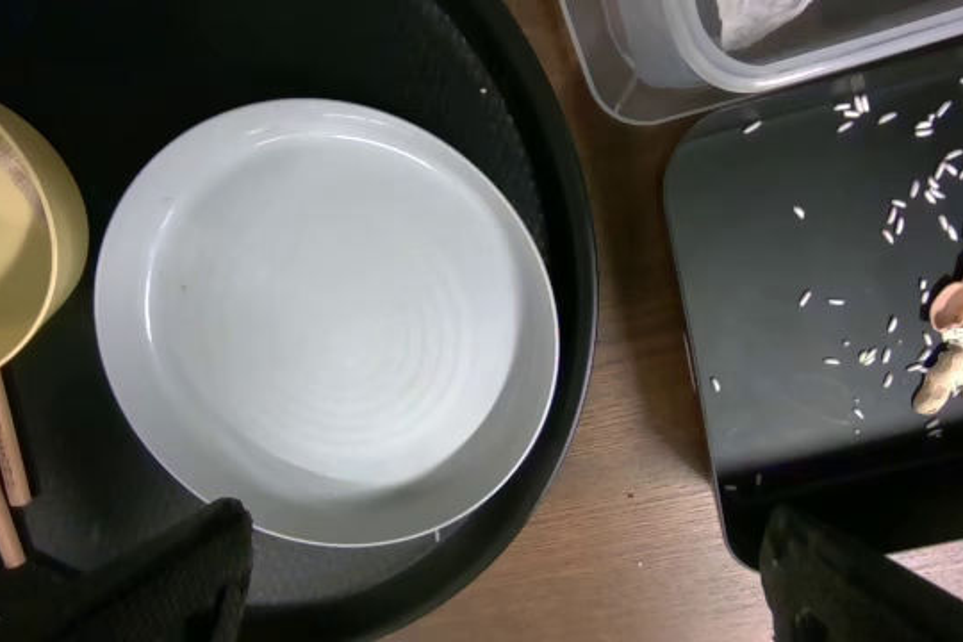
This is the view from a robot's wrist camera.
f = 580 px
**Question:** If the jaws kept going straight ahead, would they pass within 50 millimetres of the plate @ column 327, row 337?
**Answer:** No

**Question:** How far must I push the gripper forward so the fingertips line up with the plate? Write numbers in words.
**Answer:** One hundred fifty-two millimetres

